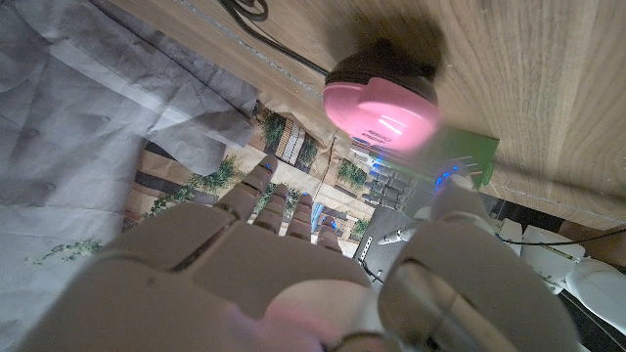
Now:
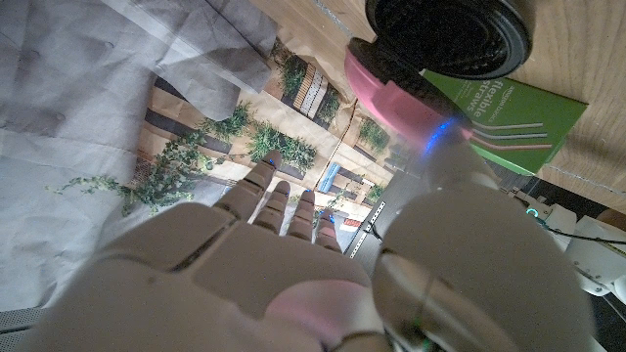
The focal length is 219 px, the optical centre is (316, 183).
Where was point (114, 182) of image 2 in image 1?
[98, 245]
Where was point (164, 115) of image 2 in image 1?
[154, 175]
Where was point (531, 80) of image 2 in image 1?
[456, 125]
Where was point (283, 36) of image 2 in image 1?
[262, 98]
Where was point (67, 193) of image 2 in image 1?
[48, 262]
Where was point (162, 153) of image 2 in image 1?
[150, 211]
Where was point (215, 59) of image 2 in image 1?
[202, 122]
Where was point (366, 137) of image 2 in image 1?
[344, 176]
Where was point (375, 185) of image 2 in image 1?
[358, 220]
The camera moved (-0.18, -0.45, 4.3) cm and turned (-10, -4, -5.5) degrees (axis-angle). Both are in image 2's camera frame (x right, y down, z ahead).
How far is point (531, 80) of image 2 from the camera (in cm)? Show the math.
Same point in image 1: (456, 125)
Lens distortion: small, but non-square pixels can throw off triangulation
Depth by eye ≈ 22.9 cm
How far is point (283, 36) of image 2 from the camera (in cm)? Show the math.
Same point in image 1: (262, 98)
Lens distortion: small, but non-square pixels can throw off triangulation
Depth by eye ≈ 55.7 cm
